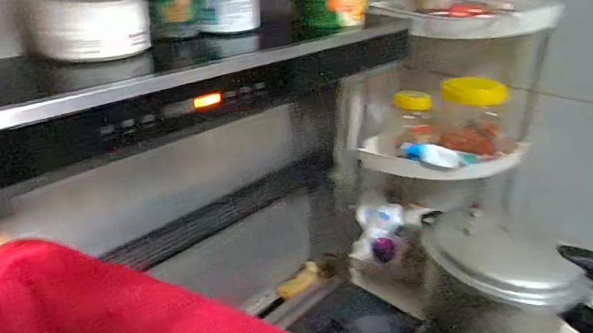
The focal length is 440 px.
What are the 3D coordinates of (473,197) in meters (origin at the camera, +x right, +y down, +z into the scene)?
(0.372, 0.066, 0.931)

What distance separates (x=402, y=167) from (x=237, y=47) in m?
0.449

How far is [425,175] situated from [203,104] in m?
0.549

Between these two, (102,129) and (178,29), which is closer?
(102,129)

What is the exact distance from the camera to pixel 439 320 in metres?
0.775

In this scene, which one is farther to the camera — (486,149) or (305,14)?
(486,149)

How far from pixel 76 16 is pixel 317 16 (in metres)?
0.303

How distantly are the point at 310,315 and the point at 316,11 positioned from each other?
619mm

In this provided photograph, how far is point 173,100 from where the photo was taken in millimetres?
413

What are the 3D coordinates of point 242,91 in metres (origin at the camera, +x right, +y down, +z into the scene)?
(-0.058, -0.080, 0.476)

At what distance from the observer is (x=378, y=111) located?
968mm

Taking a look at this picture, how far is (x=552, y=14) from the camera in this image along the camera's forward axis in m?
0.682

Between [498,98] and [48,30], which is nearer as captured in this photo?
[48,30]

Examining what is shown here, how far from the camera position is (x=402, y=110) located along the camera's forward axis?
35.11 inches

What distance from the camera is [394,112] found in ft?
3.017

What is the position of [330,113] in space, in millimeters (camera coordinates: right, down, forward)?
(61, -96, 800)

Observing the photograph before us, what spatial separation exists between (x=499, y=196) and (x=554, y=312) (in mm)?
259

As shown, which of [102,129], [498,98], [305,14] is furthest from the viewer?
[498,98]

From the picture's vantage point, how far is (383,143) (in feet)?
3.283

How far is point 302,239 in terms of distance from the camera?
36.84 inches

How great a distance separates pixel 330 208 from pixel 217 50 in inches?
18.67

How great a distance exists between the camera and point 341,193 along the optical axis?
2.981ft

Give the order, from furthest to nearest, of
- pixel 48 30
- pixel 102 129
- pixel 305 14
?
pixel 305 14 → pixel 48 30 → pixel 102 129
